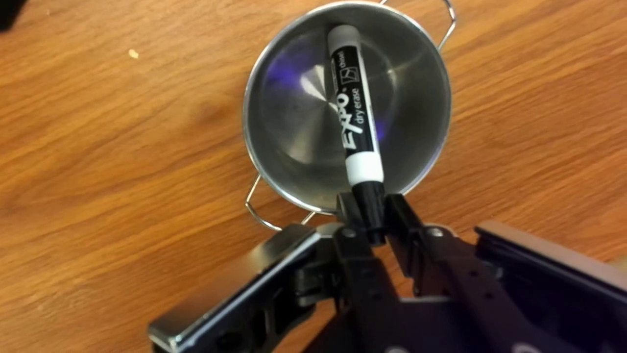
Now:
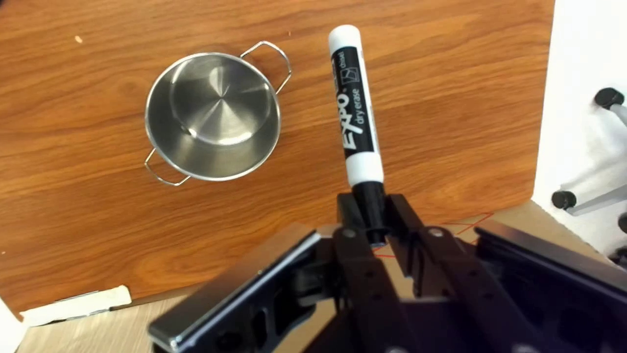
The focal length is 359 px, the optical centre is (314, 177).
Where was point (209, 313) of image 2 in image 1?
on the gripper
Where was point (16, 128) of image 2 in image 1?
[63, 192]
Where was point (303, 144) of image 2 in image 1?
[442, 149]
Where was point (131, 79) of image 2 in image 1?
[205, 96]
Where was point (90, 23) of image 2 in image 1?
[147, 28]
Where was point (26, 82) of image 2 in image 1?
[71, 126]
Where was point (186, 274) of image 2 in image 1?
out of view
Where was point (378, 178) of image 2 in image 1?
moved
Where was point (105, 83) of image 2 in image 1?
[172, 108]
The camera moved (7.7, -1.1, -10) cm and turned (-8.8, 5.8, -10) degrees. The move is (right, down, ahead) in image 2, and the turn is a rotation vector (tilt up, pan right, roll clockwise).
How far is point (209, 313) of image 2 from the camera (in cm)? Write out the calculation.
In image 1: it moves with the camera, so can't triangulate
Depth by eye: about 8.5 cm
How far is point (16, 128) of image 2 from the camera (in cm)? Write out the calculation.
In image 1: (63, 192)
Lens distortion: small
Without the rotation = (63, 192) rotated by (8.8, -5.8, 10) degrees = (6, 84)
Parallax in y = 84 - 128 = -44 px
Pixels from centre = 84 - 177 = -93 px
Depth = (focal length * move down - pixels from centre * move ahead) / parallax = (359 * (-1.1) - (-93) * (-10)) / (-44) = (-394.9 - 930) / (-44) = -1324.9 / (-44) = 30.1 cm
